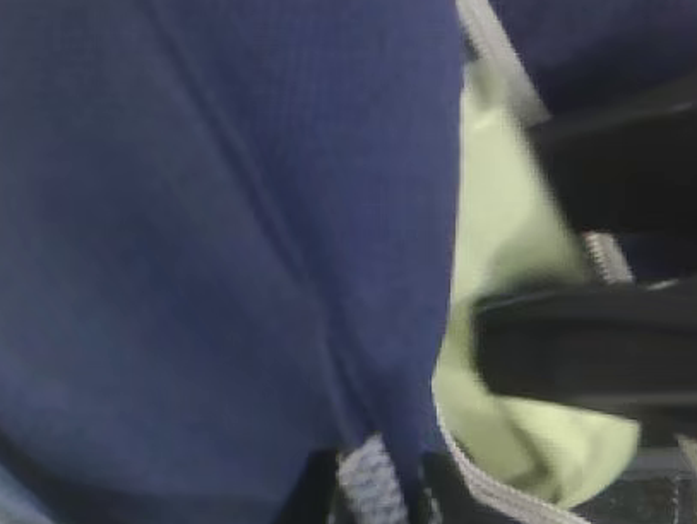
Measured from the camera, the spot at pixel (x=439, y=458) is 10.7 cm away.
In camera coordinates, the spot at pixel (x=401, y=519) has a depth of 9.6 cm.
Seen from the camera, the spot at pixel (x=300, y=497) lies at a depth of 10.1 cm.
Along the camera's viewing axis, the spot at pixel (x=459, y=512) is 9.6 cm out.
From the viewpoint of this photo, the spot at pixel (x=387, y=471) is 10.7 cm away.
From the look of it, the spot at pixel (x=367, y=495) is 9.9 cm from the camera.
